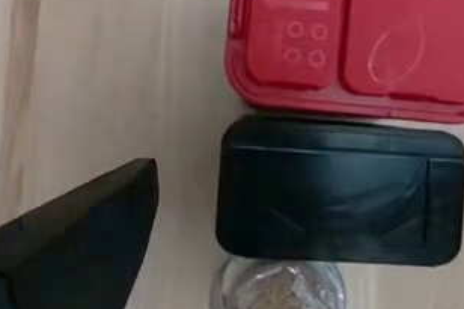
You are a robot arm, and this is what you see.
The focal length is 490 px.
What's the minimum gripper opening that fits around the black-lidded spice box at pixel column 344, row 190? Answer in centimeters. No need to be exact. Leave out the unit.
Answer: 3
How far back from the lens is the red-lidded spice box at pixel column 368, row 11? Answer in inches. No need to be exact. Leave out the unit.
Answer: 4
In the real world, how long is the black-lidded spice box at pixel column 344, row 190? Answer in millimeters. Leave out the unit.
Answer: 56
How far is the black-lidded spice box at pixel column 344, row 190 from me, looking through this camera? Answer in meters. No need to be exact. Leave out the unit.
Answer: 0.11
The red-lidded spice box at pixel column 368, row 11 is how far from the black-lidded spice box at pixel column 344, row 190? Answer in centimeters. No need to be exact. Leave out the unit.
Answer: 4
